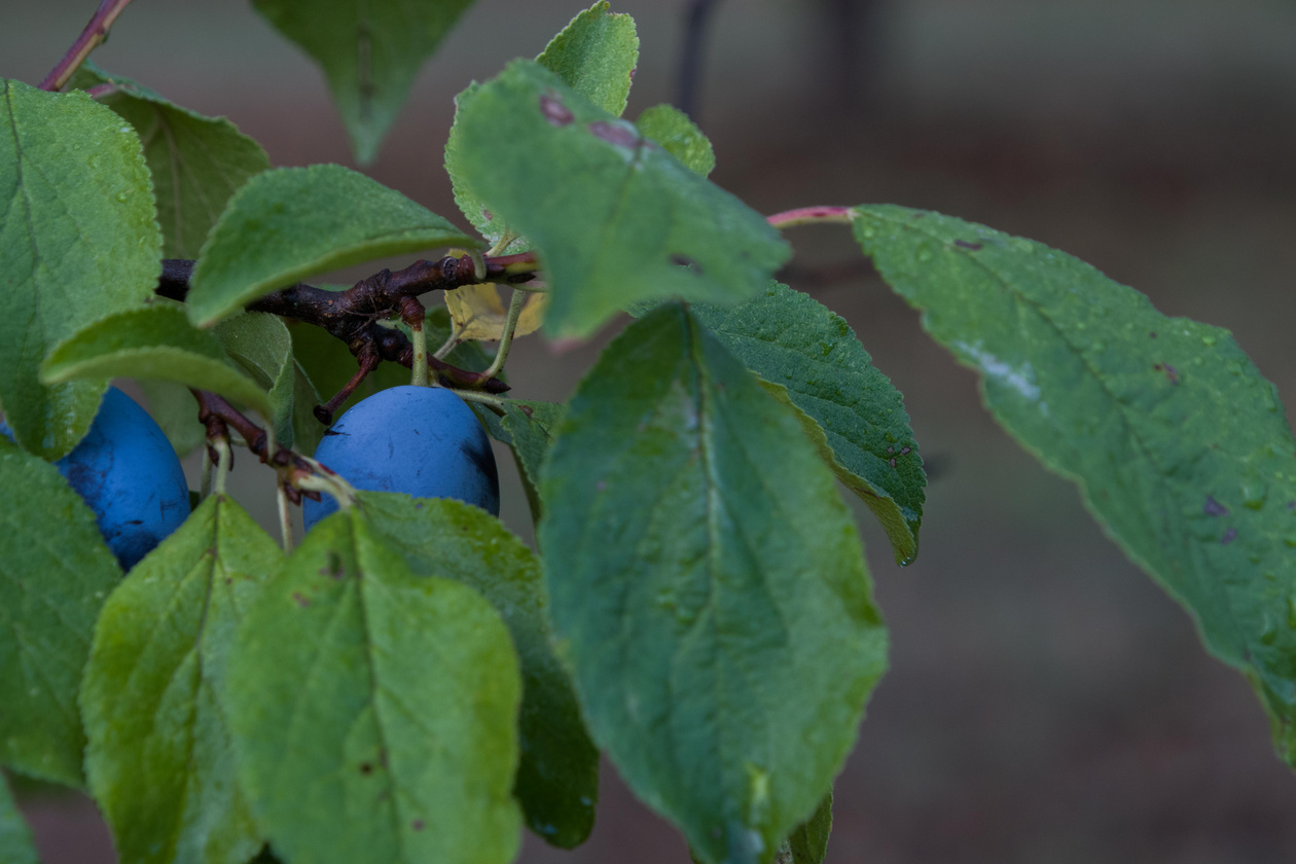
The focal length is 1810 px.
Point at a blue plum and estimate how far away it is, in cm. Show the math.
Location: (409, 448)
Opposite edges: (317, 446), (495, 455)
Span in pixels = sqrt((495 - 317)^2 + (455 - 446)^2) = 178 px
Real span ≈ 2.4 cm
Depth = focal length * real span / span in pixels = 1810 * 2.4 / 178 = 24.4 cm
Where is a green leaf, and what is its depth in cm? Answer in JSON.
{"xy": [707, 595], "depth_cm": 19.3}
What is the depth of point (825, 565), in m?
0.196
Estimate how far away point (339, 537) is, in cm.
20.1
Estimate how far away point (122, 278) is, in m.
0.216
